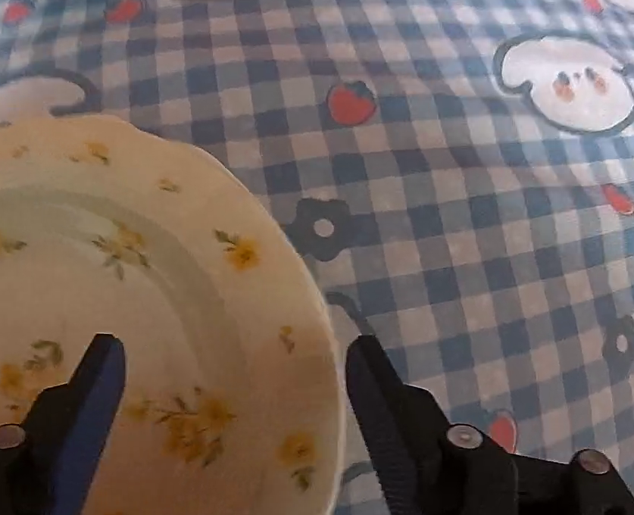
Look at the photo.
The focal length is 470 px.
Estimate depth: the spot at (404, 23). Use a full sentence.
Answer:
Looking through the camera, the spot at (404, 23) is about 0.238 m away.
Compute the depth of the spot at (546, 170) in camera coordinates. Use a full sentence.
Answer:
The spot at (546, 170) appears at a camera distance of 0.216 m.
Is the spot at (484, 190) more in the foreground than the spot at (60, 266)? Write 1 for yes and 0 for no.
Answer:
0
